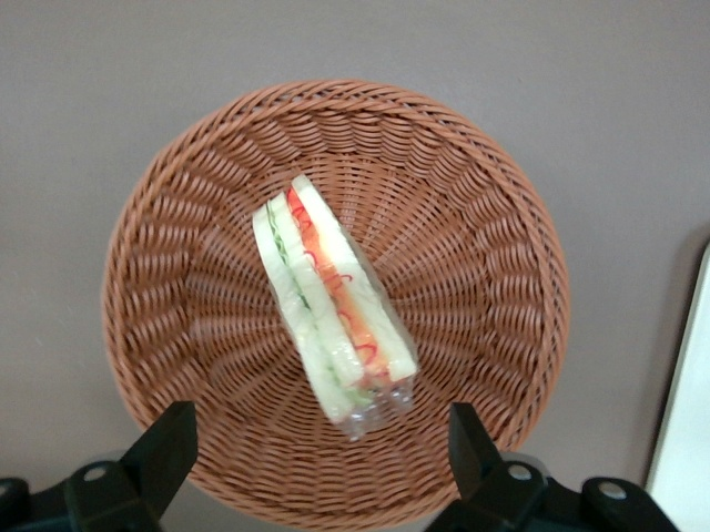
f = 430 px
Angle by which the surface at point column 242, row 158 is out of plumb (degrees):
26
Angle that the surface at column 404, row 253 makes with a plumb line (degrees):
86
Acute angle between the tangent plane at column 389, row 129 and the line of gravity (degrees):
27
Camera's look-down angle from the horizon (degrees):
82
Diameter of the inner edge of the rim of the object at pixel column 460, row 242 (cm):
27.0
